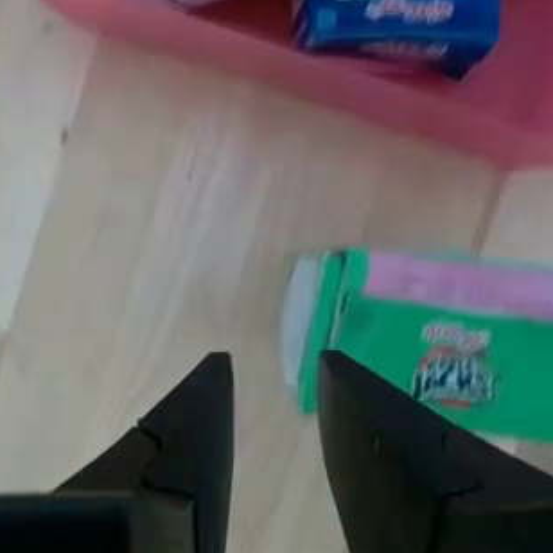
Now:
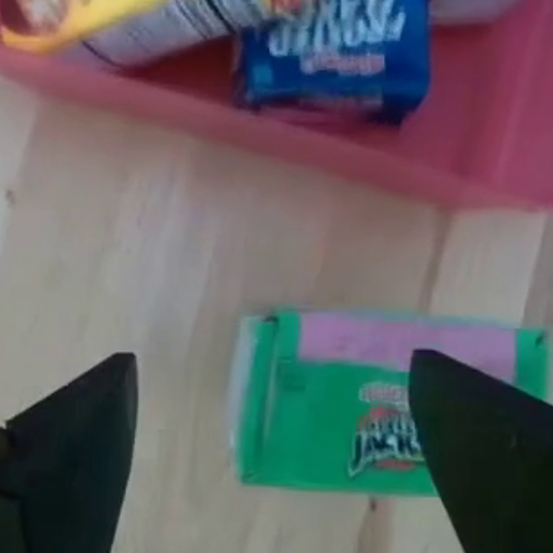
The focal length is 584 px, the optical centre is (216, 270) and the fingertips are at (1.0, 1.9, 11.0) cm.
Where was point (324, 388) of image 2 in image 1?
[387, 327]
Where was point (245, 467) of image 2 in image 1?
[304, 403]
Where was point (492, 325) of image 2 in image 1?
out of view
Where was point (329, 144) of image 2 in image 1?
[389, 92]
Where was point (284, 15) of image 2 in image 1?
out of view
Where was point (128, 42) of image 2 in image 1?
out of view
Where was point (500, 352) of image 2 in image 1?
out of view
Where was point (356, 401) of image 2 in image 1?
[418, 340]
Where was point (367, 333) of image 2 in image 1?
[433, 273]
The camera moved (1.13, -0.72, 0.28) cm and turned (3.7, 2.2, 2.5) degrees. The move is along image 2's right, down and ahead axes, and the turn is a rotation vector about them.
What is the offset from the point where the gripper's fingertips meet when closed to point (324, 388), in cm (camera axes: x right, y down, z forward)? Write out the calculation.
Same point in image 1: (387, 327)
Lens distortion: small
With the camera's turn undone = (387, 327) rotated by (-3.7, -2.2, -2.5) degrees = (367, 358)
Disparity in x = 367 - 324 = 43 px
Pixels from centre = 367 - 216 = 151 px
Depth = (focal length * move right - pixels from centre * move ahead) / disparity = (584 * 1.13 - 151 * 0.28) / 43 = (659.92 - 42.28) / 43 = 617.64 / 43 = 14.4 cm
Right of the camera = (x - centre x) * depth / focal length = (324 - 216) * 14.4 / 584 = 2.7 cm
Down from the camera = (y - centre y) * depth / focal length = (388 - 270) * 14.4 / 584 = 2.9 cm
From the fingertips = (right, down, depth) - fingertips = (2.7, 2.9, 14.4) - (1.0, 1.9, 11.0) = (1.7, 1.0, 3.4) cm
Between the fingers? no
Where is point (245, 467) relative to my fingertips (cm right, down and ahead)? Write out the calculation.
Same point in image 1: (304, 403)
Lens distortion: small
With the camera's turn undone = (304, 403) rotated by (-3.7, -2.2, -2.5) degrees = (289, 439)
Disparity in x = 289 - 245 = 44 px
Pixels from centre = 289 - 216 = 73 px
Depth = (focal length * move right - pixels from centre * move ahead) / disparity = (584 * 1.13 - 73 * 0.28) / 44 = (659.92 - 20.44) / 44 = 639.48 / 44 = 14.5 cm
Right of the camera = (x - centre x) * depth / focal length = (245 - 216) * 14.5 / 584 = 0.7 cm
Down from the camera = (y - centre y) * depth / focal length = (467 - 270) * 14.5 / 584 = 4.9 cm
From the fingertips = (right, down, depth) - fingertips = (0.7, 4.9, 14.5) - (1.0, 1.9, 11.0) = (-0.3, 3.0, 3.5) cm
Between the fingers? no
